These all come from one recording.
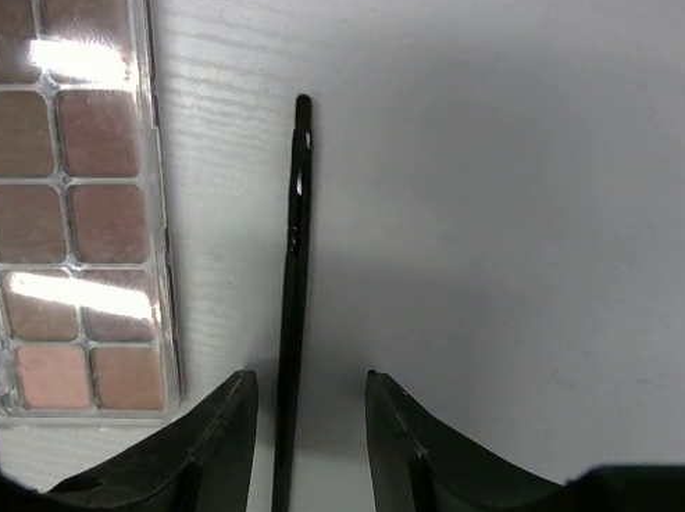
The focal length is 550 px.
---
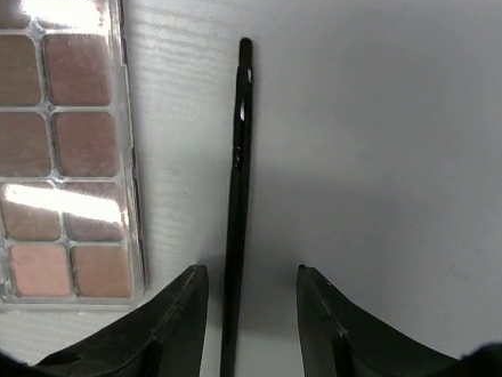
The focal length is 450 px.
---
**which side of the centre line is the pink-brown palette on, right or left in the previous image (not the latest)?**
Left.

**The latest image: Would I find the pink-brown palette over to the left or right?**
Left.

